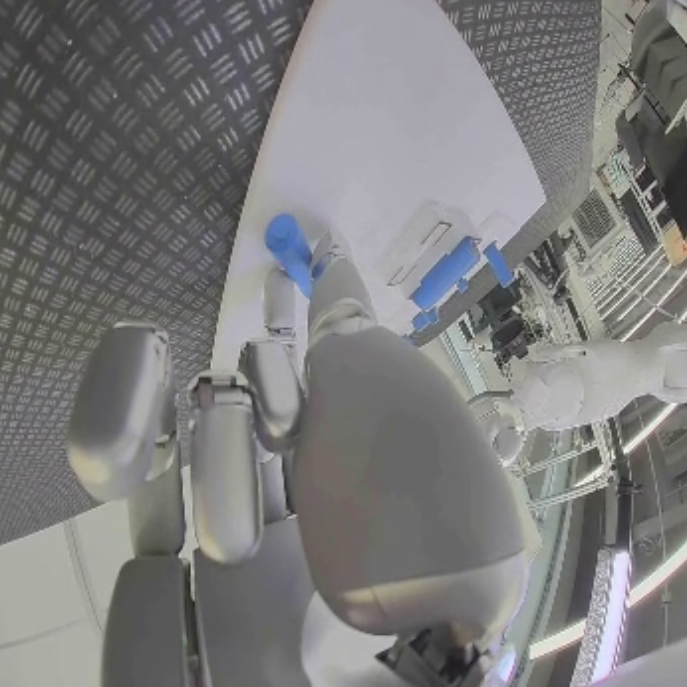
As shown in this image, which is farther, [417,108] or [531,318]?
[531,318]

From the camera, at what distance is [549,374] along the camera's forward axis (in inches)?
13.63

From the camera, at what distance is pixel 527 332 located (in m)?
1.690

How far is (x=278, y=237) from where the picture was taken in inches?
4.03

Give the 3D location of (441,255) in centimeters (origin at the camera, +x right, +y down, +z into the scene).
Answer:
(7.2, -5.2, 18.6)

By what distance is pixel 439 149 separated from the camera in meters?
0.117

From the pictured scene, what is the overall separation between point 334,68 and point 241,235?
0.060m

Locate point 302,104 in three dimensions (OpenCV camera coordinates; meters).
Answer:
(-0.012, -0.059, 0.069)

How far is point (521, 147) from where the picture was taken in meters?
0.153

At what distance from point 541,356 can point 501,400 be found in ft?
0.309

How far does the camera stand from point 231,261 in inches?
4.20

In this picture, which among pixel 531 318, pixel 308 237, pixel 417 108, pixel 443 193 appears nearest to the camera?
pixel 417 108

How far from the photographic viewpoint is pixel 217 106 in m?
0.060

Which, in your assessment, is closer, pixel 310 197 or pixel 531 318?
pixel 310 197

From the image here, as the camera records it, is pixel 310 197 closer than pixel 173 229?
No

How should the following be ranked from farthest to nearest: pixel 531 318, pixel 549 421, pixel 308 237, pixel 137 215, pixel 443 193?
1. pixel 531 318
2. pixel 549 421
3. pixel 443 193
4. pixel 308 237
5. pixel 137 215

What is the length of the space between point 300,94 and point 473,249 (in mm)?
160

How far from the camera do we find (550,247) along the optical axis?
64.2cm

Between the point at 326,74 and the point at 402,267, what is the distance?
12.4 centimetres

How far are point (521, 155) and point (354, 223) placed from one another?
5.95 inches

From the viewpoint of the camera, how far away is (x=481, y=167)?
14.7 cm

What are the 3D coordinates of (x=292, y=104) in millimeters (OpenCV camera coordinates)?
(-14, -58, 67)

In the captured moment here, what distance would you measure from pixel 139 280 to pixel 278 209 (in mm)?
61
